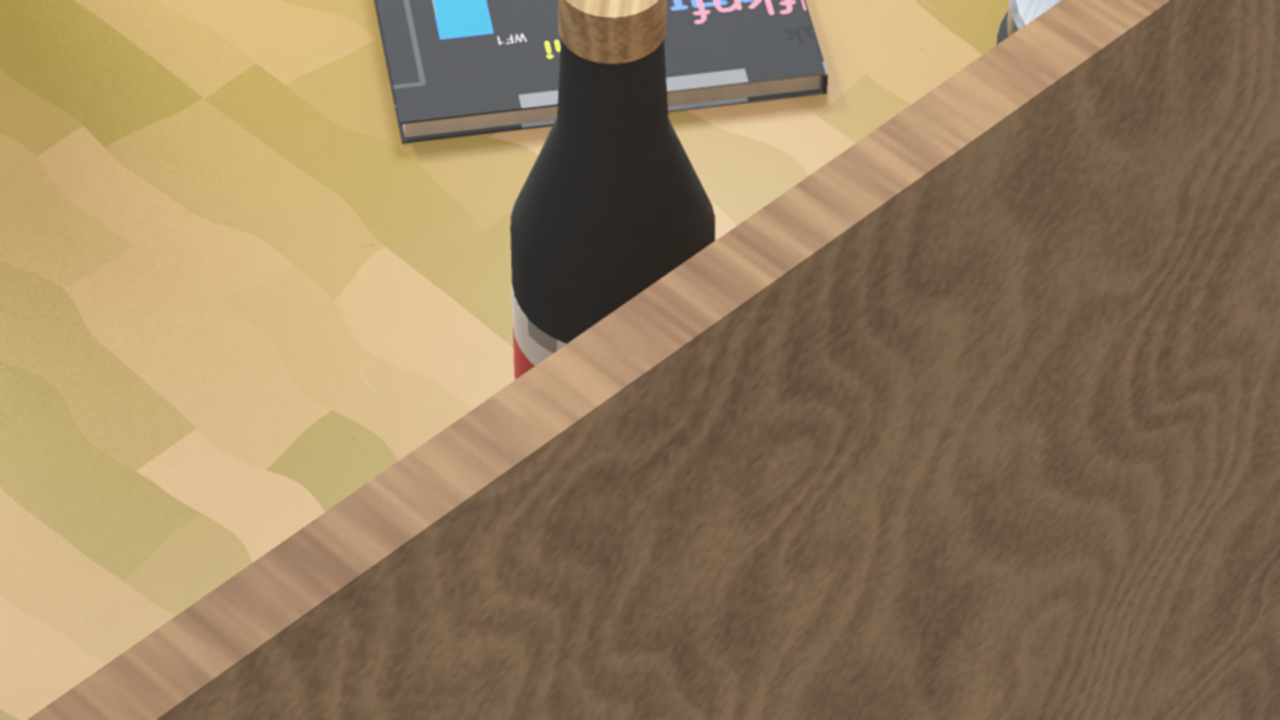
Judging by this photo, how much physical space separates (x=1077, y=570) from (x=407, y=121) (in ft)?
1.02

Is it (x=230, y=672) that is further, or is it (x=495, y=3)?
(x=495, y=3)

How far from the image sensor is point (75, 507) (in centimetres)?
129.4

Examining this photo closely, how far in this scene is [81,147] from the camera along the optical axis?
1408 mm

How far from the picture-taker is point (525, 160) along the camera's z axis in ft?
4.61

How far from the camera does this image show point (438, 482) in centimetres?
95.4

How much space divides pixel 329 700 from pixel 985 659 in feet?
1.03

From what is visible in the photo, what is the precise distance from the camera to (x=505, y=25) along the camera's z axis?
1.44m

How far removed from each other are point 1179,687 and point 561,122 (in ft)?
1.07

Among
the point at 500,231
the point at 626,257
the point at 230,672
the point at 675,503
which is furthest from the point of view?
the point at 500,231

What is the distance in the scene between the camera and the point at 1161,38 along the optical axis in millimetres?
1081

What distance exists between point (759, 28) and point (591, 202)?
11.71 inches

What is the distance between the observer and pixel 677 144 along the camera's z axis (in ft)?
3.81

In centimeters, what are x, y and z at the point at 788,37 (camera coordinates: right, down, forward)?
(5.2, -11.3, 143.3)

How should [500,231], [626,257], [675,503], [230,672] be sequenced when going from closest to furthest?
1. [230,672]
2. [675,503]
3. [626,257]
4. [500,231]

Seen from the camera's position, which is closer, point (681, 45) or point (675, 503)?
point (675, 503)

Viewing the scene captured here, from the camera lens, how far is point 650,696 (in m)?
1.07

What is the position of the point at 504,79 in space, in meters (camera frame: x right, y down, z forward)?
(-0.047, -0.098, 1.418)

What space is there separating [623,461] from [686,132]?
0.43m

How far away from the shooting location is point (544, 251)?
1.17m

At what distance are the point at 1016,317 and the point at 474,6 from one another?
390 mm

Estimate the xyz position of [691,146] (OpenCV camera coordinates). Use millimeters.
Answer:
(18, -74, 1410)
